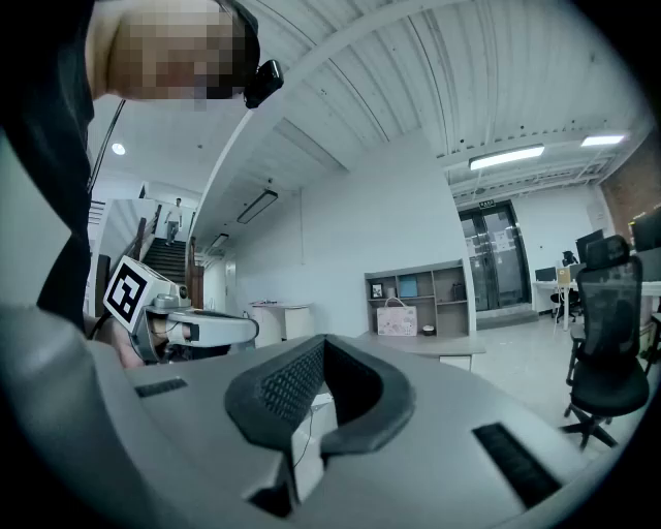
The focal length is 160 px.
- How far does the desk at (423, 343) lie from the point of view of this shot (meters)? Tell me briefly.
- About 0.98 m.
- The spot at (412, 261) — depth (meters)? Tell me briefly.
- Around 1.35 m.
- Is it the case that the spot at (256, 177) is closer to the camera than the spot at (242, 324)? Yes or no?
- No.
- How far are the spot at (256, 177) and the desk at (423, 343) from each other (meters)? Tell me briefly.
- approx 2.87 m
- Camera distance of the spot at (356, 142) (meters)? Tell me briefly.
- 1.67 m from the camera.
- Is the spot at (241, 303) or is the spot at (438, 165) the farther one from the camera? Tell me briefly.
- The spot at (241, 303) is deeper.
